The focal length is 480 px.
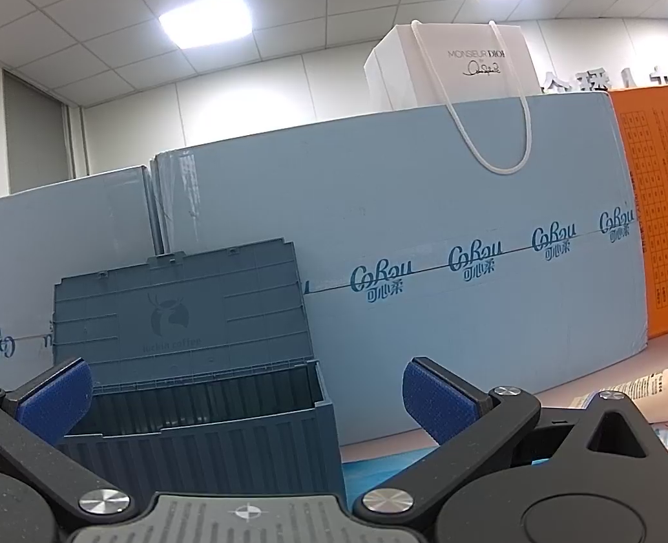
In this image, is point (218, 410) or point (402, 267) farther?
point (402, 267)

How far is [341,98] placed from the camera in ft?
12.923

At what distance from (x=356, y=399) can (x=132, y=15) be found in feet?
10.215

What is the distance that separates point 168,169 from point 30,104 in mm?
3687

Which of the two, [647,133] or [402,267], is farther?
[647,133]

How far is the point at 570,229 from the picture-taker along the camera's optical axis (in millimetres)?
415

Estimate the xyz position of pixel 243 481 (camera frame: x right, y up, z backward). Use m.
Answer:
(-0.043, -0.108, -0.228)

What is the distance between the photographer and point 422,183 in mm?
397

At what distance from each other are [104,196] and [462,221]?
0.311m

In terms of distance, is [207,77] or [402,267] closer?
[402,267]

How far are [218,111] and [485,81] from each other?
3842 millimetres

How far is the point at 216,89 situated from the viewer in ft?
12.813

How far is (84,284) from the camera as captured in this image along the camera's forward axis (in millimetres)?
352

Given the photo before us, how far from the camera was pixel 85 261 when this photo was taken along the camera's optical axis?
38.4cm

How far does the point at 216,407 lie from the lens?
327 mm

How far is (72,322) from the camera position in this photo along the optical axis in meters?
0.339

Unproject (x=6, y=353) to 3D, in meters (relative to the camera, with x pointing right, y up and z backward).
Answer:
(-0.304, -0.083, -0.374)

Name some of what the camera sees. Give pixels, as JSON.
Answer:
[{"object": "cream tube", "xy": [650, 390]}]
